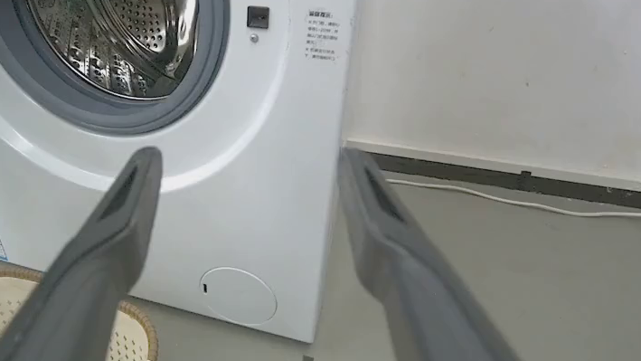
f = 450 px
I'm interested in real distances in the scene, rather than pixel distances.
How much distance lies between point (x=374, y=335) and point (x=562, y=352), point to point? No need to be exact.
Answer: Straight line: 28 centimeters.
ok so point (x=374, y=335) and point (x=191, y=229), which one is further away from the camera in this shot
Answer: Point (x=374, y=335) is deeper.
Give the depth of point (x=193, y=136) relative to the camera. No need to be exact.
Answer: I'd estimate 51 centimeters.
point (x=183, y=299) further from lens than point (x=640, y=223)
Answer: no
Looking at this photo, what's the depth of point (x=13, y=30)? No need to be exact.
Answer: It's roughly 50 centimeters from the lens.
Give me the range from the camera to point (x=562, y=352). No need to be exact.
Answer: About 74 centimeters.
